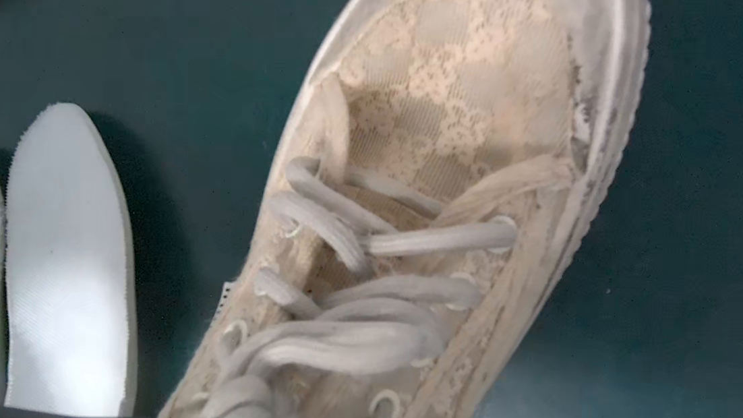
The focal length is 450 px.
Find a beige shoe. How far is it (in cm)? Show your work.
Location: (450, 150)
Endpoints: (266, 184), (530, 324)
Apparent size = √((530 - 266)² + (324 - 184)²) = 299 px
True size ≈ 8.2 cm
Depth = focal length · true size / apparent size = 450 · 8.2 / 299 = 12.3 cm
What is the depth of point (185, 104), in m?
0.212
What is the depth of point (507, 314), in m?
0.108
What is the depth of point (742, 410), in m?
0.137
